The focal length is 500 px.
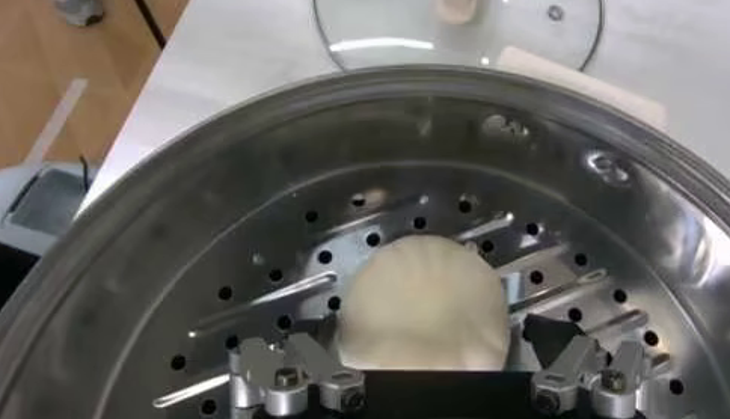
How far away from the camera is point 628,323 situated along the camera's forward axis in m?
0.218

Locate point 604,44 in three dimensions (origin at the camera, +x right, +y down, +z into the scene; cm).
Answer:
(22.8, -15.7, 44.9)

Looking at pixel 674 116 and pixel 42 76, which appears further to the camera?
pixel 42 76

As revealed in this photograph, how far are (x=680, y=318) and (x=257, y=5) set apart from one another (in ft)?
1.459

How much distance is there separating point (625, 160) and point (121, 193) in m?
0.193

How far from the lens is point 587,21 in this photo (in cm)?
45.5

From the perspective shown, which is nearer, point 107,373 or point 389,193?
point 107,373

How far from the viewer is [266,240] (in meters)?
0.250

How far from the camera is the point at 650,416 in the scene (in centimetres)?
20.6

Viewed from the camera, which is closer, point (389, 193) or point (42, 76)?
point (389, 193)

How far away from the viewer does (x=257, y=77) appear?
18.05 inches

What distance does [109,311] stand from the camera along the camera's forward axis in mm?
209

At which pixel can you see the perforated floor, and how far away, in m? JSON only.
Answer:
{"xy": [246, 297], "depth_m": 0.242}

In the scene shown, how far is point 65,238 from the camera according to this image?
179mm

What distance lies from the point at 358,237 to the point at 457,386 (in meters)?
0.107

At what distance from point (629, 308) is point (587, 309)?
0.065 feet

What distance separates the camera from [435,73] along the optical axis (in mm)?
200

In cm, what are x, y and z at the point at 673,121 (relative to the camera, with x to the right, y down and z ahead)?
(27.8, -7.9, 41.8)
